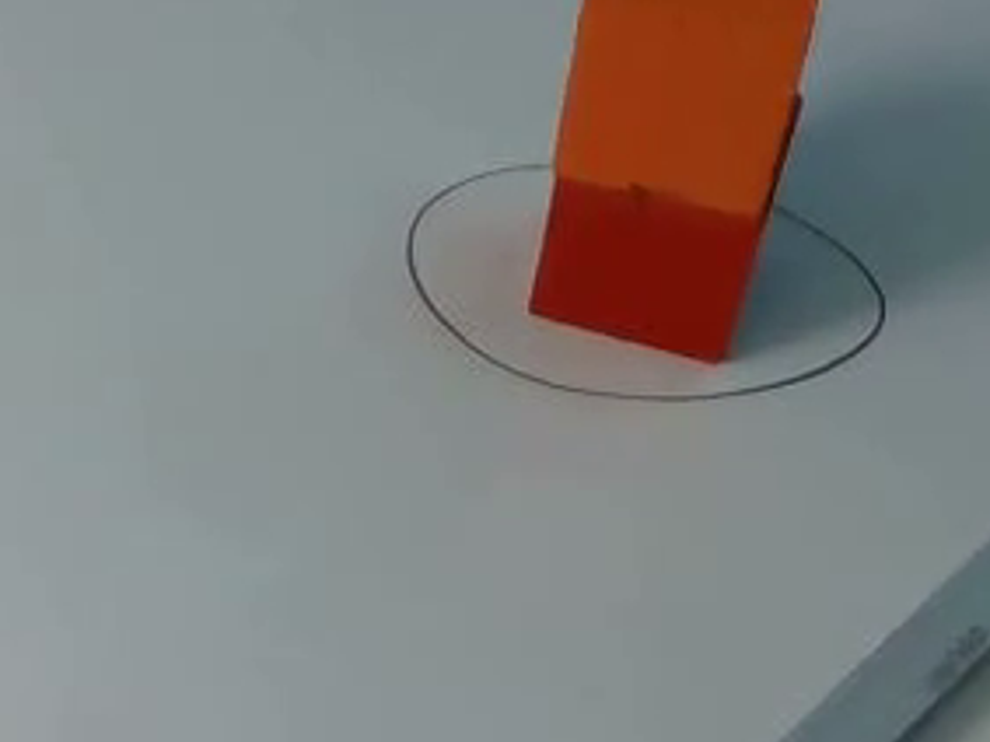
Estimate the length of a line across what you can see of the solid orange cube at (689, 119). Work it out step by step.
Real span ≈ 5.0 cm
Edge pixels: (567, 95), (787, 139)
Span in the image = sqrt((787 - 567)^2 + (139 - 95)^2) = 224 px
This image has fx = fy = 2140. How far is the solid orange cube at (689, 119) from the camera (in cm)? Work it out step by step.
Distance from the camera = focal length * real span / span in the image = 2140 * 5.0 / 224 = 47.8 cm
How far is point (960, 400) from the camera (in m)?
0.529
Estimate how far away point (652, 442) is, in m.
0.517
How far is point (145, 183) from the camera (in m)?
0.578
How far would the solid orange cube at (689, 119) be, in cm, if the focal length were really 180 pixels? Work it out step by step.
Distance from the camera = focal length * real span / span in the image = 180 * 5.0 / 224 = 4.0 cm
